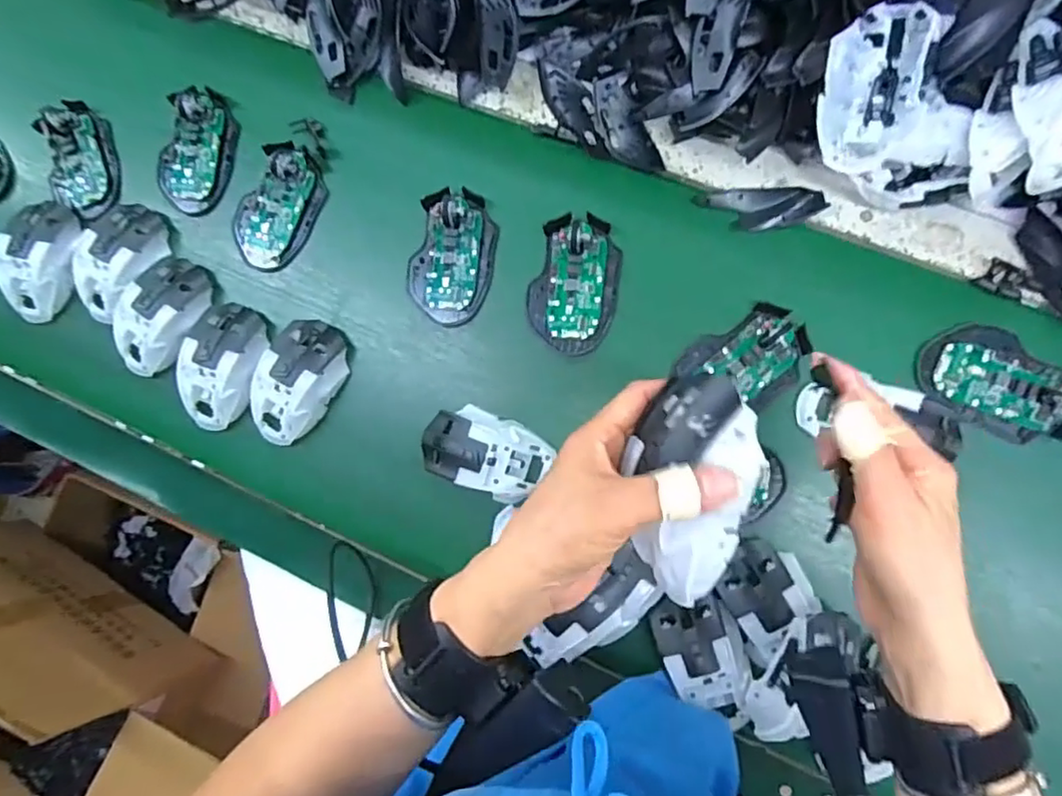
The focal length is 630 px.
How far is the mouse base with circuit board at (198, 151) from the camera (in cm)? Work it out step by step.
Opposite edges: (207, 87), (188, 216)
Physical size ≈ 12.3 cm
Apparent size = √((207 − 188)² + (216 − 87)²) = 130 px
Depth = focal length × physical size / apparent size = 630 × 12.3 / 130 = 59.6 cm
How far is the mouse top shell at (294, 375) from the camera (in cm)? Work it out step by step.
Opposite edges: (332, 325), (262, 437)
Physical size ≈ 11.9 cm
Apparent size = √((332 − 262)² + (437 − 325)²) = 132 px
Depth = focal length × physical size / apparent size = 630 × 11.9 / 132 = 56.8 cm
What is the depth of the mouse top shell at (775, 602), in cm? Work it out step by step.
Opposite edges: (744, 538), (762, 668)
Physical size ≈ 10.2 cm
Apparent size = √((762 − 744)² + (668 − 538)²) = 131 px
Depth = focal length × physical size / apparent size = 630 × 10.2 / 131 = 49.1 cm
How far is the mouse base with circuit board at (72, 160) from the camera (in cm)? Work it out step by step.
Opposite edges: (63, 99), (96, 218)
Physical size ≈ 12.1 cm
Apparent size = √((96 − 63)² + (218 − 99)²) = 123 px
Depth = focal length × physical size / apparent size = 630 × 12.1 / 123 = 62.0 cm
